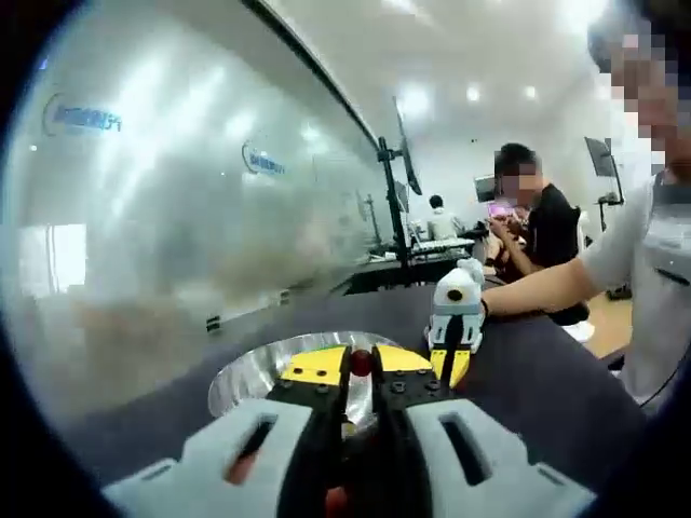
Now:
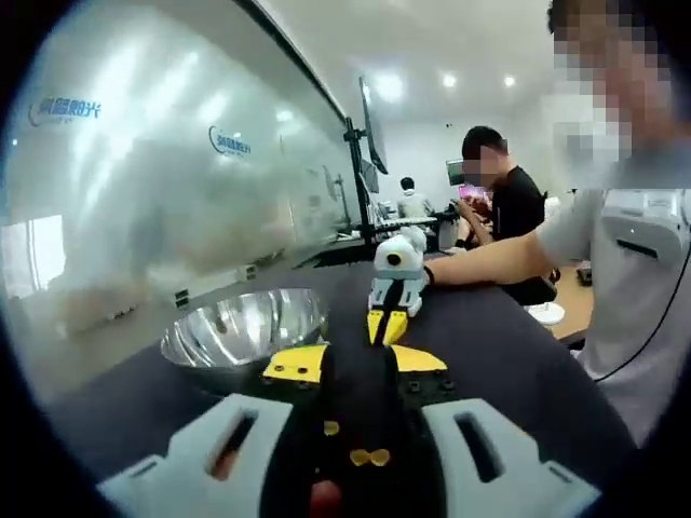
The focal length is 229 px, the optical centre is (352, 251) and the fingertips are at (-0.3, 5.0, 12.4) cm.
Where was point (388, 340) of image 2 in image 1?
[454, 381]
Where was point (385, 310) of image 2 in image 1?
[448, 349]
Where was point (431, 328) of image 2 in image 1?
[489, 362]
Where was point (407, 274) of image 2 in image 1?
[467, 309]
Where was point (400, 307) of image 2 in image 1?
[462, 345]
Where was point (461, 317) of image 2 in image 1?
[517, 350]
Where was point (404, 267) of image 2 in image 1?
[464, 302]
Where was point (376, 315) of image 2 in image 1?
[439, 355]
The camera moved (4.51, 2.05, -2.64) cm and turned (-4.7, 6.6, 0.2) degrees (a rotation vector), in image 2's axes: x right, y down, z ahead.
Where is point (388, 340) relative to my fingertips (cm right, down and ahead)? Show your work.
Match in image 1: (454, 381)
Lens distortion: too large to triangulate
Depth by eye ≈ 29.0 cm
Right of the camera ≈ 4.8 cm
Down from the camera ≈ 12.0 cm
From the fingertips = (right, down, depth) − fingertips = (4.8, 12.0, 29.0) − (-0.3, 5.0, 12.4) = (5.1, 7.0, 16.6) cm
Would the fingertips close on that exact spot? no
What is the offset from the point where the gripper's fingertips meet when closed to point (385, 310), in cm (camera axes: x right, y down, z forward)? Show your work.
Match in image 1: (448, 349)
Lens distortion: too large to triangulate
Depth by eye ≈ 34.6 cm
Right of the camera ≈ 5.2 cm
Down from the camera ≈ 9.2 cm
From the fingertips = (right, down, depth) − fingertips = (5.2, 9.2, 34.6) − (-0.3, 5.0, 12.4) = (5.5, 4.2, 22.2) cm
Would the fingertips close on that exact spot? no
